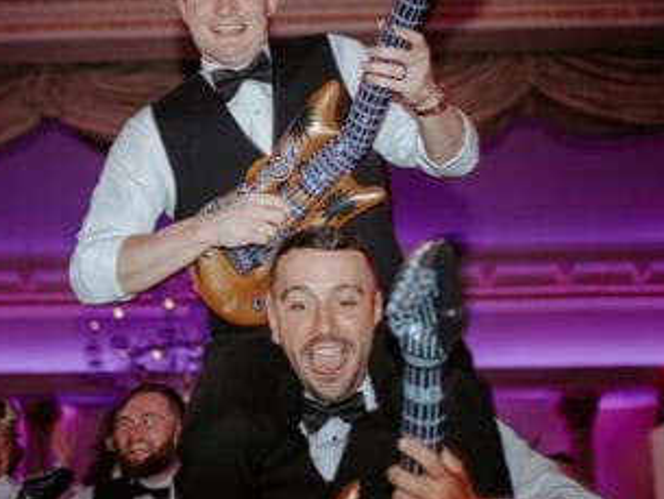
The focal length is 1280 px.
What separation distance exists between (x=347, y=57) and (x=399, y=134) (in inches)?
8.1

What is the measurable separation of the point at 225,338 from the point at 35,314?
11.0 metres

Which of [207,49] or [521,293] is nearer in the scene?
[207,49]

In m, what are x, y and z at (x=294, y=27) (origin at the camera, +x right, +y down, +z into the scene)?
(-0.20, -1.18, 6.78)

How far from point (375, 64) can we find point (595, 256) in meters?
10.5

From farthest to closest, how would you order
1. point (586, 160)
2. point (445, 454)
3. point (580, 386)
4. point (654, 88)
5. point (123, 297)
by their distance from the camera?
1. point (580, 386)
2. point (586, 160)
3. point (654, 88)
4. point (123, 297)
5. point (445, 454)

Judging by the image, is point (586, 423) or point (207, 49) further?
point (586, 423)

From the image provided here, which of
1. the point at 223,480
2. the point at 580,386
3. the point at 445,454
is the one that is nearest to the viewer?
the point at 445,454

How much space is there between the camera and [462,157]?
269 centimetres

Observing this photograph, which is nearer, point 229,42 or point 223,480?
point 223,480

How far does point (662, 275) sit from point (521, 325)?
1466 mm

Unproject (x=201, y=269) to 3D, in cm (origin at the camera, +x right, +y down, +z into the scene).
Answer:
(-28, 4, 269)

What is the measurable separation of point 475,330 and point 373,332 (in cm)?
1052

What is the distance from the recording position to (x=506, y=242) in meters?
12.3

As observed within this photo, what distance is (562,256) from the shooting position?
491 inches

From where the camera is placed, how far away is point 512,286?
42.1 ft

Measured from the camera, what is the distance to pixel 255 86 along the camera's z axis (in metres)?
2.74

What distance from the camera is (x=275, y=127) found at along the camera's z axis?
2.69 m

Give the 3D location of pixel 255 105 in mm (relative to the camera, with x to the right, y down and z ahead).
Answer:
(-164, -309, 2737)

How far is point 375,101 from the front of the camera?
7.72ft

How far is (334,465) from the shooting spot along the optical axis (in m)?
2.40

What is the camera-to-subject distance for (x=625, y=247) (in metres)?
12.5

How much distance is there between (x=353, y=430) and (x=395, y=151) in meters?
0.76
